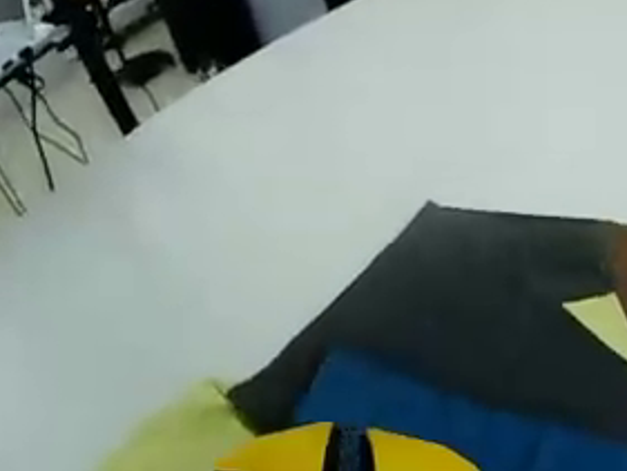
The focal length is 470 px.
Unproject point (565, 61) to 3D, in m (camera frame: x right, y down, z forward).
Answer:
(0.214, -0.147, 0.342)

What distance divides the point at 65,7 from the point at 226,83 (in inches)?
12.04

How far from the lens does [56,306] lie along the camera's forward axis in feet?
0.982

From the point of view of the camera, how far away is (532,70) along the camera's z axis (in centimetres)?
34.4

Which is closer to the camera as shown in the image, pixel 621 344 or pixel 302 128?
pixel 621 344

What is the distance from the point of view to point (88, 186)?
40.8cm

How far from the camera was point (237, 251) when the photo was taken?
28.8 centimetres

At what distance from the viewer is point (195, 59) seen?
2.392m

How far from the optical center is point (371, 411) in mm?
184

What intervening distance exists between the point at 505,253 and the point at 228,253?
162 millimetres

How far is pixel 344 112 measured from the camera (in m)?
0.369

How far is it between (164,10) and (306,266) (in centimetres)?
252.2

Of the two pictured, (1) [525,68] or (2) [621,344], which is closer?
(2) [621,344]

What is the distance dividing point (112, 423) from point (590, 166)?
0.313 meters

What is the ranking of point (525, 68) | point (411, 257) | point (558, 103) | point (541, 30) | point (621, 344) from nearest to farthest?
point (621, 344)
point (411, 257)
point (558, 103)
point (525, 68)
point (541, 30)

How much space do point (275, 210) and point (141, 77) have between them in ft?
9.208

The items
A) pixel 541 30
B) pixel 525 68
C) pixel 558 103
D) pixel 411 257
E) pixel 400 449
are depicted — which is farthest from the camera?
pixel 541 30

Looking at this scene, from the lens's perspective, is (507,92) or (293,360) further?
(507,92)

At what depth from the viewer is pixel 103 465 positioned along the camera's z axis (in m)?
0.202

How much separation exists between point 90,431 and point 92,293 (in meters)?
0.106

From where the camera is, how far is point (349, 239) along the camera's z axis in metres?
0.269

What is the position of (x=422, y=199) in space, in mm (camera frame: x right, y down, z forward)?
(65, -21, 275)

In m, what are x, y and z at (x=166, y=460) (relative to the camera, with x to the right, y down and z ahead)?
(-0.070, 0.106, 0.197)
